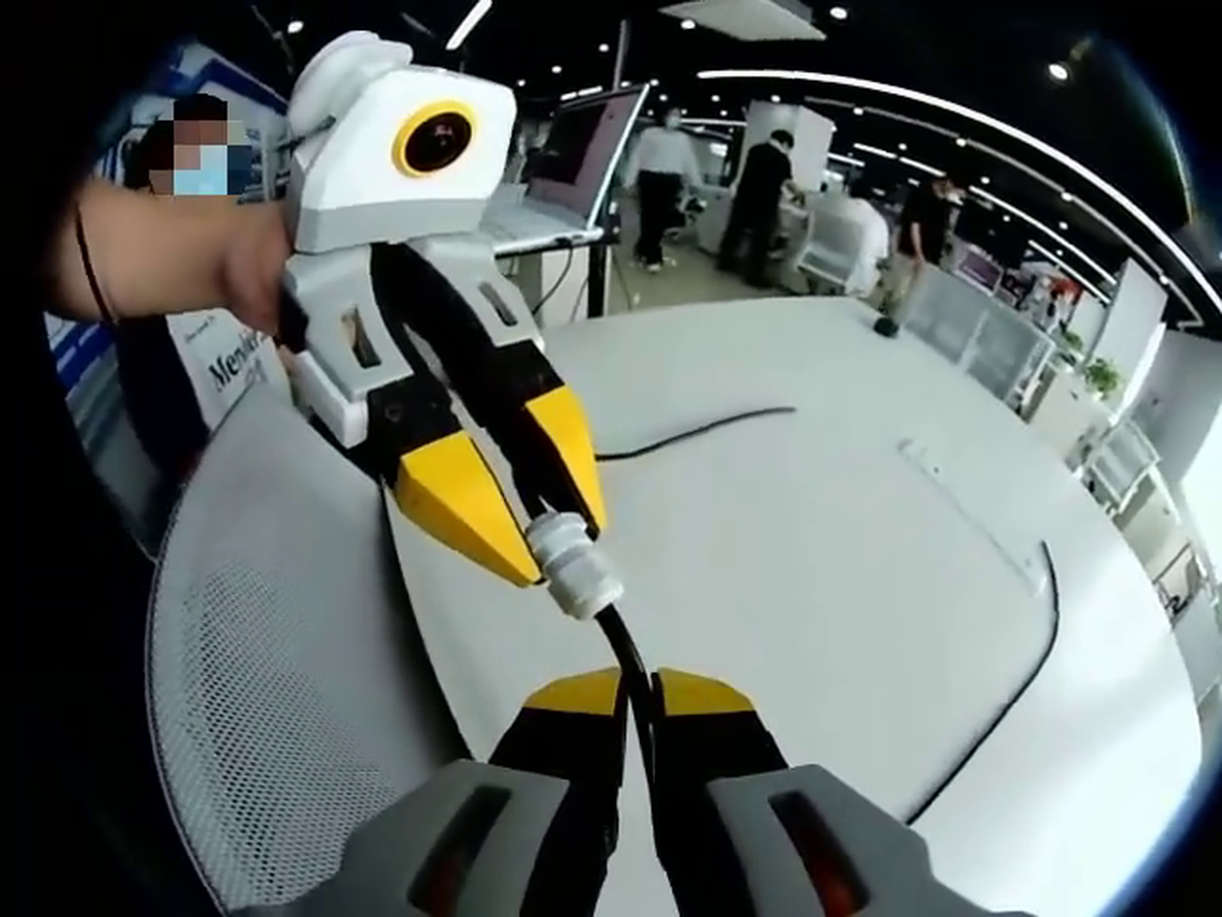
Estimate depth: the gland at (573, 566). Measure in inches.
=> The camera is 4.3 inches from the gland at (573, 566).
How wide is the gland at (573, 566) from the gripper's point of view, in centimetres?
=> Something like 1.8 centimetres.
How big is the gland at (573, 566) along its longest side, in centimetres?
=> That's around 3.2 centimetres.
